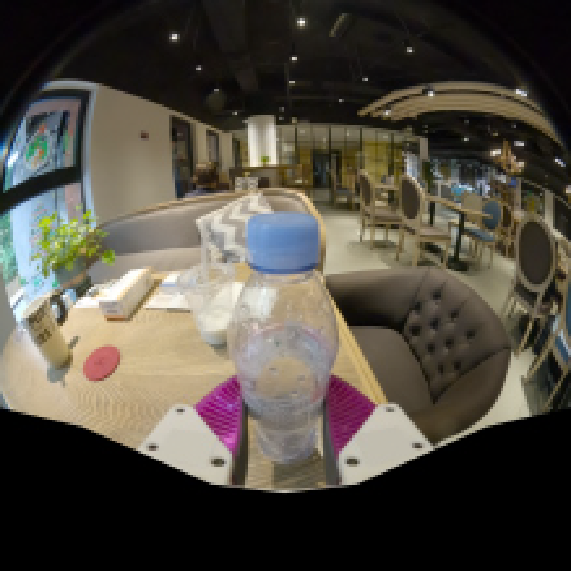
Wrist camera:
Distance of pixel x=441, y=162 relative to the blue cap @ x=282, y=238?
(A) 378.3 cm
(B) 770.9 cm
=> B
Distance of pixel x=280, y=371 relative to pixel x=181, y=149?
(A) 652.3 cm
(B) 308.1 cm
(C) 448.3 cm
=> C
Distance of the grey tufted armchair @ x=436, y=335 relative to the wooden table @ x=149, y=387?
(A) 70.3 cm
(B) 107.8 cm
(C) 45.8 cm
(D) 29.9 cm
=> A
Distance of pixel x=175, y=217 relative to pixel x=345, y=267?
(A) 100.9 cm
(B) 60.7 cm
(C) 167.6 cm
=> C
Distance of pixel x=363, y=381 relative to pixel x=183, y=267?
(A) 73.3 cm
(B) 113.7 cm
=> B
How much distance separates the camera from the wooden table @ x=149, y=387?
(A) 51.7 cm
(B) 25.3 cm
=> B
